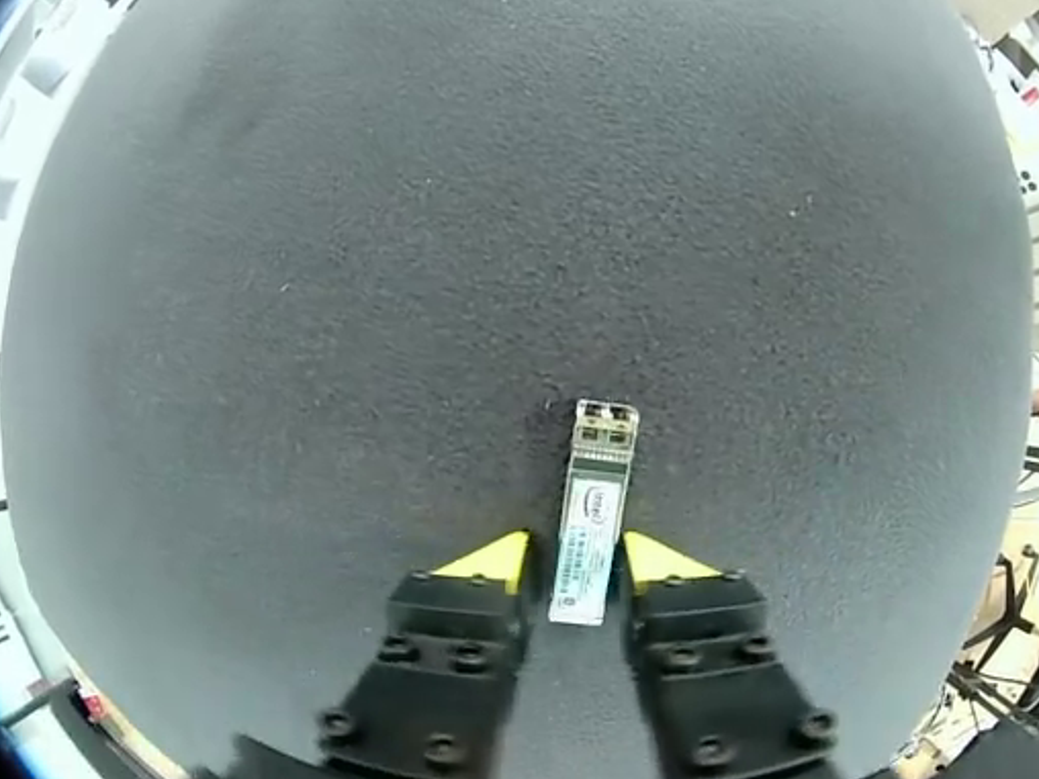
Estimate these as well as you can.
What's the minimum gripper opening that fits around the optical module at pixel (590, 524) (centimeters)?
1.4
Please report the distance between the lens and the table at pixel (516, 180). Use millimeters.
103
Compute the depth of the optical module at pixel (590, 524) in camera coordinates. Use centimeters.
9.4
